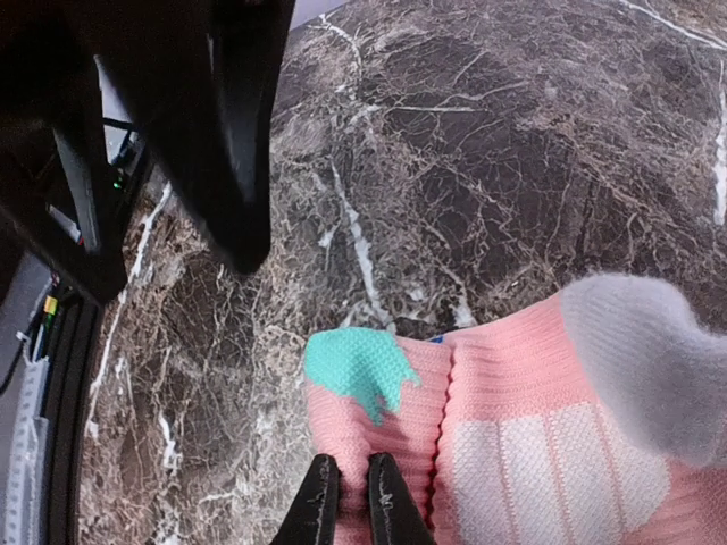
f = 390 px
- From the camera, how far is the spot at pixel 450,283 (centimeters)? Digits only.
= 13
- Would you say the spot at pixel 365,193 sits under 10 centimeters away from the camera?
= No
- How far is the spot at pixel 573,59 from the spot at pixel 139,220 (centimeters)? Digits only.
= 31
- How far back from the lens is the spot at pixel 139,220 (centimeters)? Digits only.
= 27
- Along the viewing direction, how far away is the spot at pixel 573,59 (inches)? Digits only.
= 6
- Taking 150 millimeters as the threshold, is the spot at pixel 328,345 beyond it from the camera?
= No
